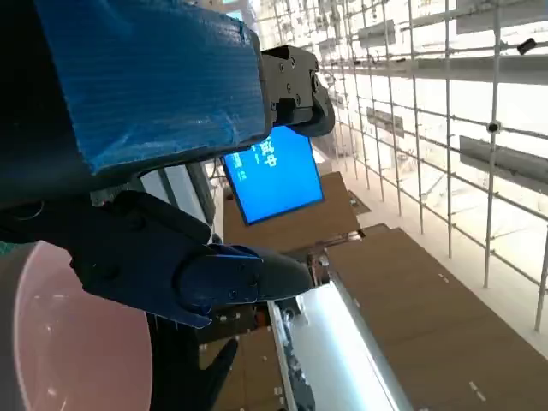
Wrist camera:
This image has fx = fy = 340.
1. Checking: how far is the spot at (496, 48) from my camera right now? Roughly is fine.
About 8 feet from the camera.
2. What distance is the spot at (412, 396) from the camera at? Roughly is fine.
It's about 6 feet away.
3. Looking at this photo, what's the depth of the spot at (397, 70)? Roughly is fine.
I'd say 13 feet.
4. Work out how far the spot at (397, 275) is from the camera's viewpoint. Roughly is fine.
I'd say 9 feet.
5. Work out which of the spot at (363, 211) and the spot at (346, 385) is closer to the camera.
Looks like the spot at (346, 385).
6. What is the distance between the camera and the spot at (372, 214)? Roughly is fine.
About 15 feet.
